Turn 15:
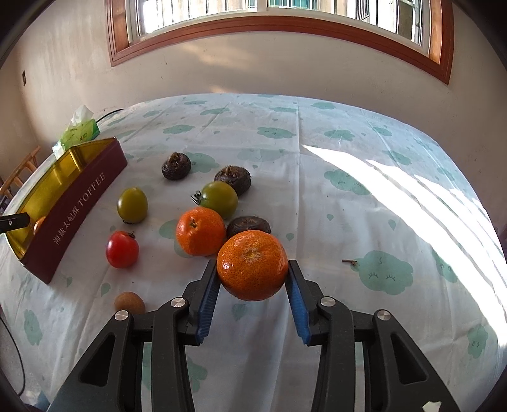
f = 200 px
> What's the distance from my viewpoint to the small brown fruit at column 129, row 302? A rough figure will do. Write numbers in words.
four inches
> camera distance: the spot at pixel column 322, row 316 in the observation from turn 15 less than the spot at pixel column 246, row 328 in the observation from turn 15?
yes
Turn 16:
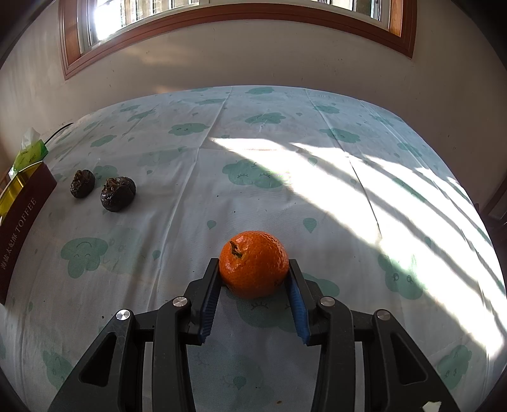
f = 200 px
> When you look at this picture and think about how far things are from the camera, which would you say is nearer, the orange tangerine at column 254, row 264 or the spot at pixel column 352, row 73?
the orange tangerine at column 254, row 264
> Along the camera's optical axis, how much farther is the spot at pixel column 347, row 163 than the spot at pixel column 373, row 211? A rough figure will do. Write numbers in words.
two inches
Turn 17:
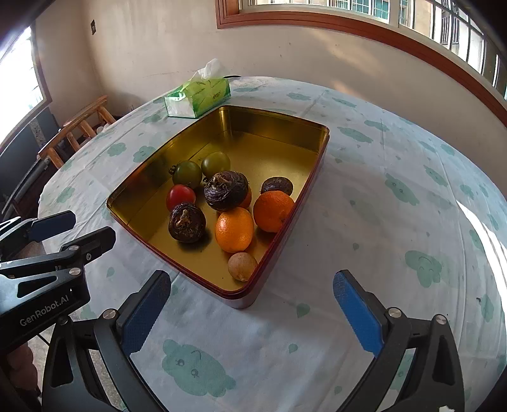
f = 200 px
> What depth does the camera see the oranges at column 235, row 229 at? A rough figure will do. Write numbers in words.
six inches
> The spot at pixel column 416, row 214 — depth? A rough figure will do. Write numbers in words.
eight inches
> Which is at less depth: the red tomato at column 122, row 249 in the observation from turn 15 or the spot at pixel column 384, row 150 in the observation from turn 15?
the red tomato at column 122, row 249 in the observation from turn 15
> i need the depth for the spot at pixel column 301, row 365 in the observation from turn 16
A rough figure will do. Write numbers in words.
three inches
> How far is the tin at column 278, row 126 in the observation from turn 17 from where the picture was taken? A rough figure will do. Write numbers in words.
ten inches
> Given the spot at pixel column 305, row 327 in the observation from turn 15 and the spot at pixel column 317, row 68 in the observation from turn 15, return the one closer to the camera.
the spot at pixel column 305, row 327 in the observation from turn 15
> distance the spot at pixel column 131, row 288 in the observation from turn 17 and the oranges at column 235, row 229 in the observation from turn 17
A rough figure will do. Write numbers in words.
five inches
